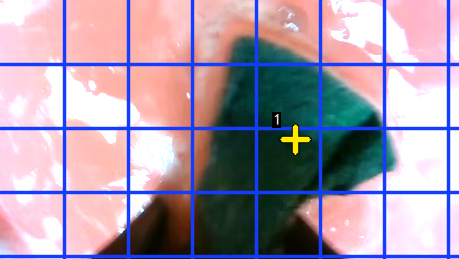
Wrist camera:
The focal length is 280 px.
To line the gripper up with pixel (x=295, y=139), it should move 22 millimetres to the right and 30 millimetres up.
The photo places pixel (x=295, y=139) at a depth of 77 millimetres.
